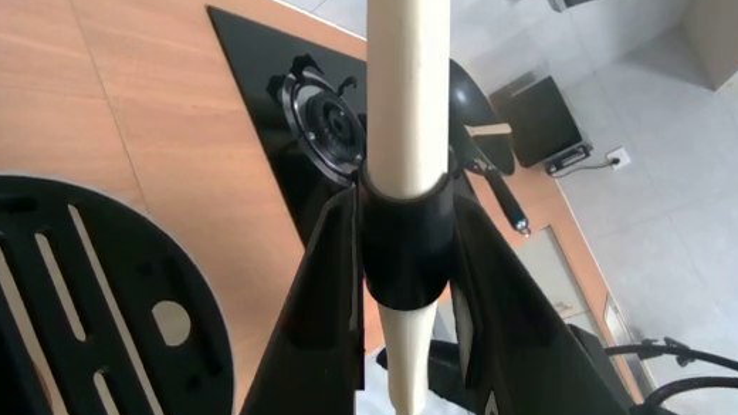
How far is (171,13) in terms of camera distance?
1.760 feet

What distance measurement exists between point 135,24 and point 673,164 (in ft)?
6.051

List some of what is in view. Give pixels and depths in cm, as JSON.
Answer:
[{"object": "black slotted insert", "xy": [58, 338], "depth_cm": 14.1}]

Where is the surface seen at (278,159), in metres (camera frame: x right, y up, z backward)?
(-0.115, 0.060, -0.595)

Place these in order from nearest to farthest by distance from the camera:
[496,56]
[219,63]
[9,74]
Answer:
[9,74]
[219,63]
[496,56]

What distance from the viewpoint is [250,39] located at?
0.648 m

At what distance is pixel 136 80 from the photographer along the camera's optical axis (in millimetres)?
456

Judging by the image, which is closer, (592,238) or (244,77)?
(244,77)

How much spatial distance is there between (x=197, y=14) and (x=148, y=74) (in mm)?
148

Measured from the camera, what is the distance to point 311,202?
61.9 cm

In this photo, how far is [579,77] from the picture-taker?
184.0 centimetres

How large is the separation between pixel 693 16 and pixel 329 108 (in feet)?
4.929

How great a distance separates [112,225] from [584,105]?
77.52 inches

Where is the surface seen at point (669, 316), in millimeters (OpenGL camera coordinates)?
(1143, -413, -1724)

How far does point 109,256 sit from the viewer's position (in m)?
0.165

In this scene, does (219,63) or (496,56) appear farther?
(496,56)

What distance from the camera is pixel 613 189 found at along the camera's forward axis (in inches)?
71.05

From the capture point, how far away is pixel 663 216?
5.677 ft
